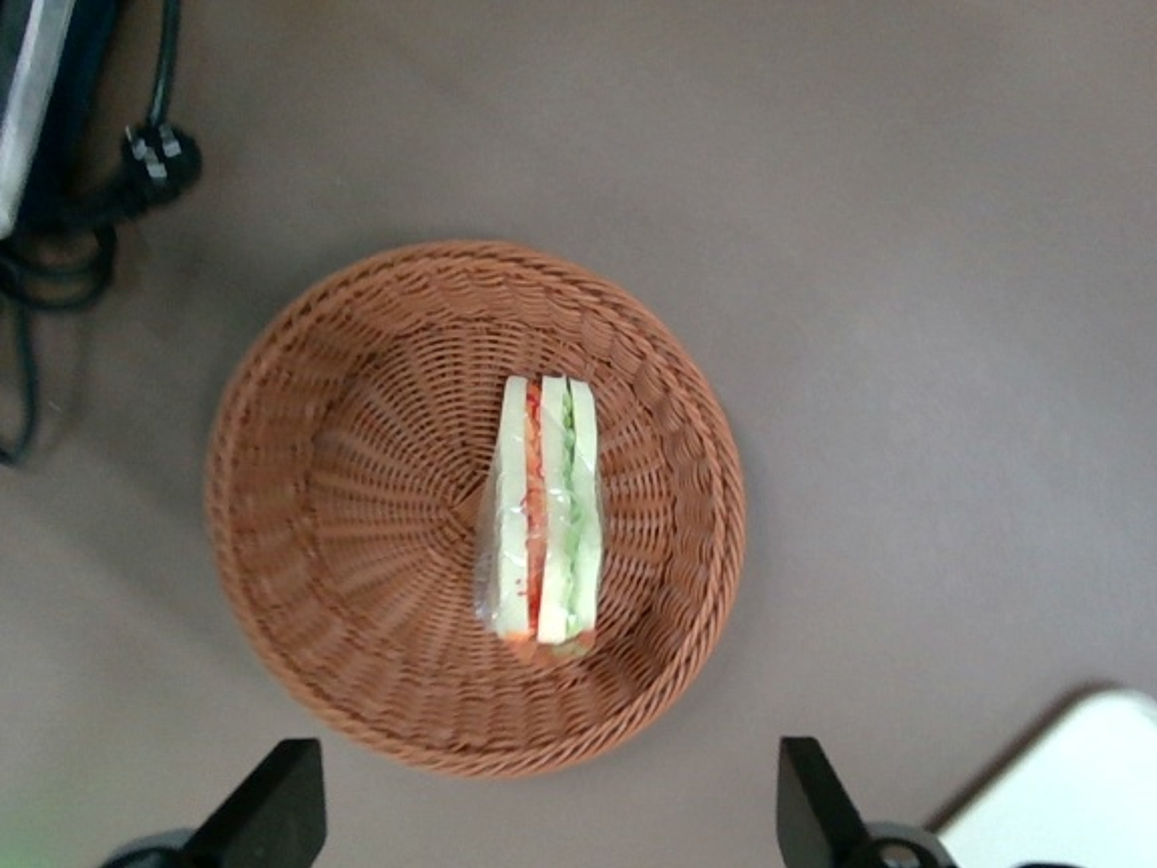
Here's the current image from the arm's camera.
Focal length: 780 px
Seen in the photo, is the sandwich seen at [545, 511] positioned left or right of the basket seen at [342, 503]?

right

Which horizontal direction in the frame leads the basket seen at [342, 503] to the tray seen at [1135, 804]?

right

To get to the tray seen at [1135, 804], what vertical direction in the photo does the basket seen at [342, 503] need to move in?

down

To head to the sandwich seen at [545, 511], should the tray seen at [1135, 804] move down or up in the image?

up

